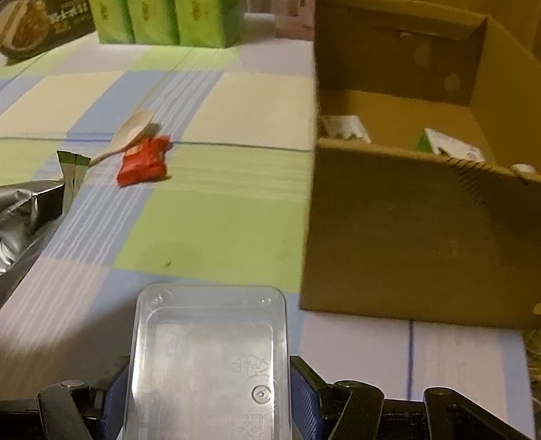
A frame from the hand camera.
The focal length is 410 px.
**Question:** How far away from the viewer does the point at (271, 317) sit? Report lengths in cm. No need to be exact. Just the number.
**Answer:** 12

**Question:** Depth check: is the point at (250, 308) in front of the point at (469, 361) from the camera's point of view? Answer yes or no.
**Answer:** Yes.

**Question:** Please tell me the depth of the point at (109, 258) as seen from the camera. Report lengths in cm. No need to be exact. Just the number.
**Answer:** 29

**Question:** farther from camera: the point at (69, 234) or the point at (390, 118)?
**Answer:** point at (390, 118)

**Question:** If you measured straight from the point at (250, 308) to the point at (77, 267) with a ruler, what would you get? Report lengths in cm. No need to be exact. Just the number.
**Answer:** 21

